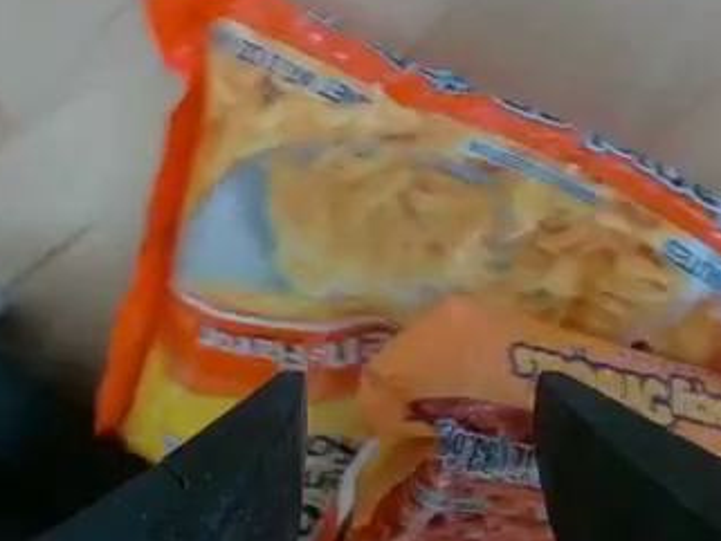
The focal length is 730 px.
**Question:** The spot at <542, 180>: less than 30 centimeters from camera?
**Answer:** yes

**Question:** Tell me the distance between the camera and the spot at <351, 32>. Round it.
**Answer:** 15 centimeters

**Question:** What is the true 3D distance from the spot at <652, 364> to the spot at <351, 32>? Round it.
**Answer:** 9 centimeters

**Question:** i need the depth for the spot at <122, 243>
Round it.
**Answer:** 17 centimeters

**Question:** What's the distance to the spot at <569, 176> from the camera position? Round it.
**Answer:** 12 centimeters

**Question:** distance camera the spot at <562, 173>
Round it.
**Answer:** 12 centimeters

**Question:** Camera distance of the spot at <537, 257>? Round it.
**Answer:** 13 centimeters

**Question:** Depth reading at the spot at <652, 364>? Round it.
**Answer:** 13 centimeters

